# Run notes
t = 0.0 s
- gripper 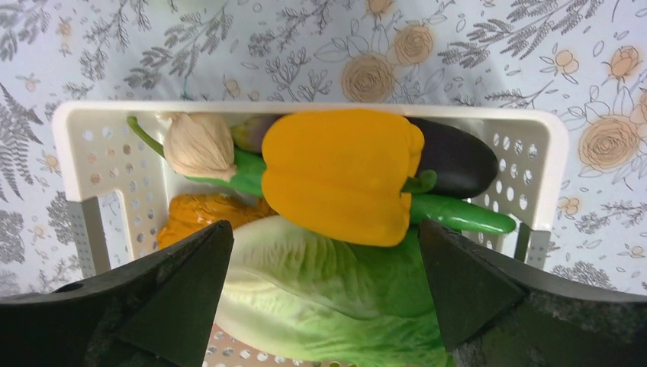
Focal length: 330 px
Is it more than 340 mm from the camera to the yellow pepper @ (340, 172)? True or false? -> false
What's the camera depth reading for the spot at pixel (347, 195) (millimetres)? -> ~170 mm
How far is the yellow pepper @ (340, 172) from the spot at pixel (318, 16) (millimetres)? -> ~138 mm
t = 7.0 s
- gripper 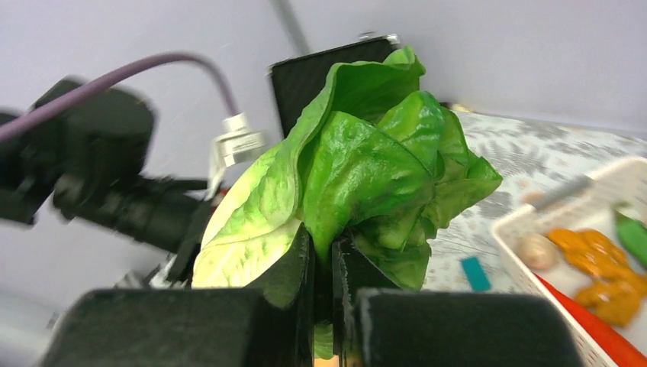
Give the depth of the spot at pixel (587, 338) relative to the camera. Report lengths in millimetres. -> ~310 mm
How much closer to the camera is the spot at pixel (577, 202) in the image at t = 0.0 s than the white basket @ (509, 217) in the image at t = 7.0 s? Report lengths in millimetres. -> 170 mm
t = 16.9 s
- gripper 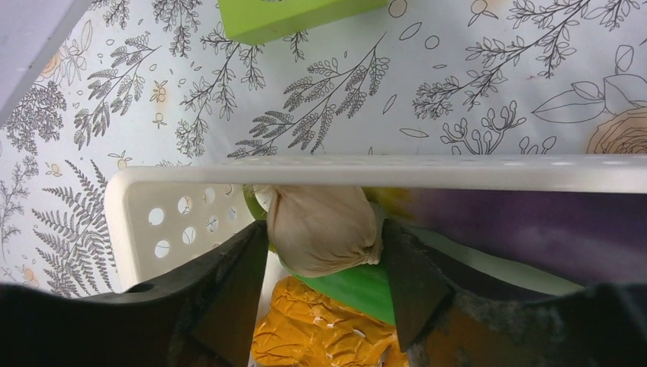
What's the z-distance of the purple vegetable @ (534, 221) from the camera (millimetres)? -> ~118 mm
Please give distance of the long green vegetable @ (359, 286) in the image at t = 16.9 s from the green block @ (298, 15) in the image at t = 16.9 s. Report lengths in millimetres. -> ~126 mm
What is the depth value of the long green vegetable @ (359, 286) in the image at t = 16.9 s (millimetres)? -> ~154 mm
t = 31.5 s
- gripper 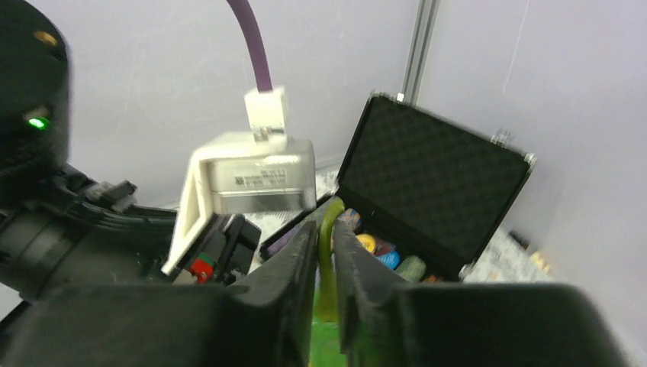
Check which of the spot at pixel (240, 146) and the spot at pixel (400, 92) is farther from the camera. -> the spot at pixel (400, 92)
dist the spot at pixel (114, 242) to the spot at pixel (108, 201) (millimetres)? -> ~25 mm
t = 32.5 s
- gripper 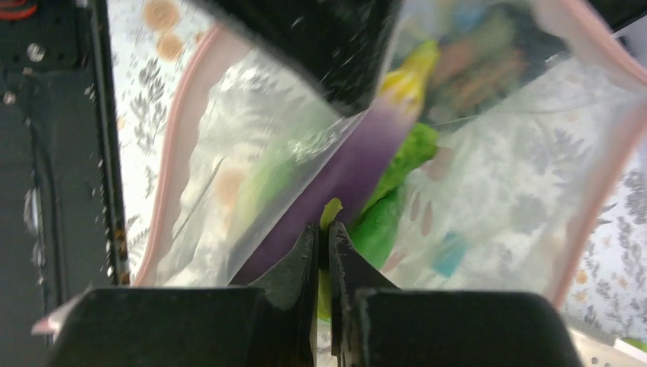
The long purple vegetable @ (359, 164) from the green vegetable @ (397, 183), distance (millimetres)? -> ~29 mm
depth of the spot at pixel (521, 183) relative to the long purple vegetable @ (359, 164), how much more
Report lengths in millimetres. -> ~285 mm
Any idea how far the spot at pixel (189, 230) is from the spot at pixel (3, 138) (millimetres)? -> ~202 mm
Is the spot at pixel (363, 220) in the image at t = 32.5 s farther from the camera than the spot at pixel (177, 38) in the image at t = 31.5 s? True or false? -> false
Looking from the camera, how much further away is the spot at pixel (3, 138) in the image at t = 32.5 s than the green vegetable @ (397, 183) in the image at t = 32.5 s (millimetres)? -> ~154 mm
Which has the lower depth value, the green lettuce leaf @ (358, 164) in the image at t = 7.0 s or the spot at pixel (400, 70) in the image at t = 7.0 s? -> the green lettuce leaf @ (358, 164) in the image at t = 7.0 s
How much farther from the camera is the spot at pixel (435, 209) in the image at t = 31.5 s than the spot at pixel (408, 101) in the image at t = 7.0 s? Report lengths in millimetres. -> 444 mm
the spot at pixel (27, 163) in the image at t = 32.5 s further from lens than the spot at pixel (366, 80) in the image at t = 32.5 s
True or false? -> true
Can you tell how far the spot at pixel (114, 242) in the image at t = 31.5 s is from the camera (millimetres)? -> ~147 mm
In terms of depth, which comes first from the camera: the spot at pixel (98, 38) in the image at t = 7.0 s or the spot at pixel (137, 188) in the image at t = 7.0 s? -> the spot at pixel (137, 188) in the image at t = 7.0 s
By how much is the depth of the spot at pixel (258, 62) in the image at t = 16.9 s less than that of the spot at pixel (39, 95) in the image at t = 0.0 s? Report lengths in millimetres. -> 107 mm
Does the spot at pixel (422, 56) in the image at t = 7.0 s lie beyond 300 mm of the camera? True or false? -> true
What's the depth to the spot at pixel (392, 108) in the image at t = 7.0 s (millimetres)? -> ~137 mm
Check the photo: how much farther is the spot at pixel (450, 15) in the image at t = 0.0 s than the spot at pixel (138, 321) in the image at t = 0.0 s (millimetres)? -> ~152 mm
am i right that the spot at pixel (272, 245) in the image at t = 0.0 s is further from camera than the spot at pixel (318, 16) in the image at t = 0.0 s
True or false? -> false
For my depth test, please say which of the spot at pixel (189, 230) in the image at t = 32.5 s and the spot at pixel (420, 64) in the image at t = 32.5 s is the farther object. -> the spot at pixel (189, 230) in the image at t = 32.5 s
